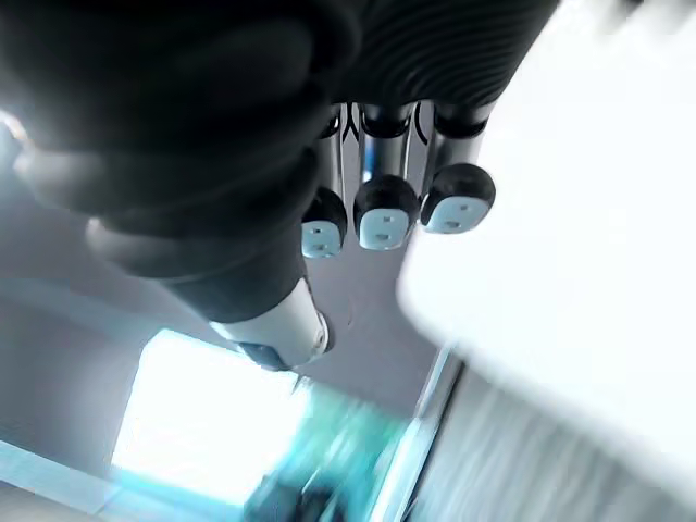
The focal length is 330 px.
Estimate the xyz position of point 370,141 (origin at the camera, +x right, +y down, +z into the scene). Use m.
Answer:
(0.014, -0.059, 0.146)

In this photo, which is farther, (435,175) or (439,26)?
(435,175)

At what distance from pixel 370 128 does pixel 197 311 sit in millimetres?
105

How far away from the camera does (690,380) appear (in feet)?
0.936

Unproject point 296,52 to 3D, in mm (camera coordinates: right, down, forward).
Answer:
(-7, -35, 52)

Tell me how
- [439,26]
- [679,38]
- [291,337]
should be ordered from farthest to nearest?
[679,38]
[291,337]
[439,26]

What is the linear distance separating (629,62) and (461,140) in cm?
33.5

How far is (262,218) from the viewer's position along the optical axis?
67 mm

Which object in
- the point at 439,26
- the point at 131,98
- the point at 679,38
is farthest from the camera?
the point at 679,38

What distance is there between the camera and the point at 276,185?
0.065 m

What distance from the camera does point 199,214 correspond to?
62mm

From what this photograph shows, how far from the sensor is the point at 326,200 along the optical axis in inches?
5.53

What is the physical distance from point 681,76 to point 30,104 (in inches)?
17.12

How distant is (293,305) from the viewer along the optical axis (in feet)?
0.351

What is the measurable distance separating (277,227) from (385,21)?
0.049 metres

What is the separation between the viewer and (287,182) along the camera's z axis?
0.219 ft

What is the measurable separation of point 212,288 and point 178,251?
0.016m

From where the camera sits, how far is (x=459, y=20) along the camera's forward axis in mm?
72

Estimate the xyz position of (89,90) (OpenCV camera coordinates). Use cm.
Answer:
(-3.4, -2.5, 4.4)

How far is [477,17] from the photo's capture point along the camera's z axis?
7.5 cm

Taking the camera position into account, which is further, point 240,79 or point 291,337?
point 291,337
